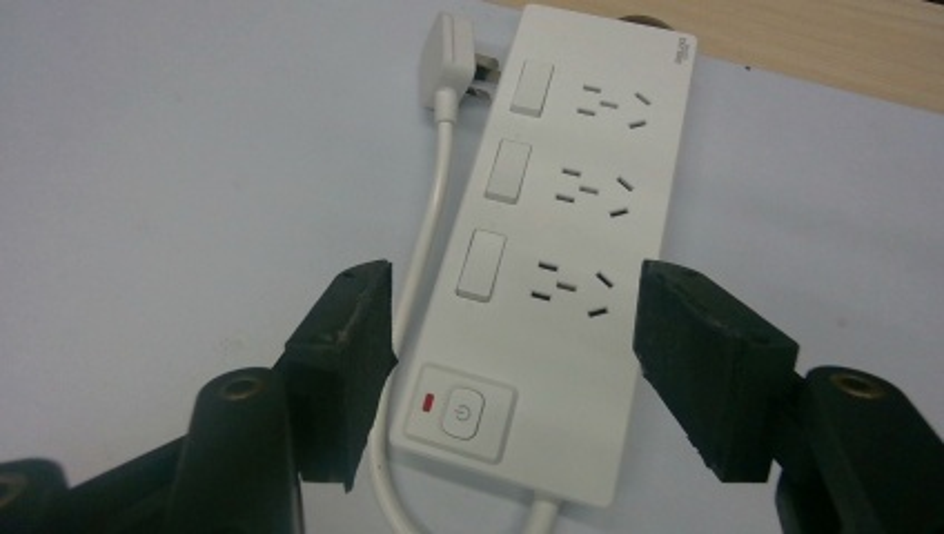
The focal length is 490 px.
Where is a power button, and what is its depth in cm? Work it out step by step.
Position in the image: (466, 401)
Edge pixels: (455, 437), (471, 390)
Span in the image = sqrt((471 - 455)**2 + (437 - 390)**2) = 50 px
Physical span ~ 1.8 cm
Depth = focal length * physical span / span in the image = 490 * 1.8 / 50 = 17.6 cm
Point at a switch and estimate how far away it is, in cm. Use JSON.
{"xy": [508, 167], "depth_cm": 20.8}
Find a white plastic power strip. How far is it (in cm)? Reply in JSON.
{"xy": [522, 368], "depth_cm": 18.5}
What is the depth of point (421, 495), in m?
0.196
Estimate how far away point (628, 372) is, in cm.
18.4
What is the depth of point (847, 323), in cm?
20.9
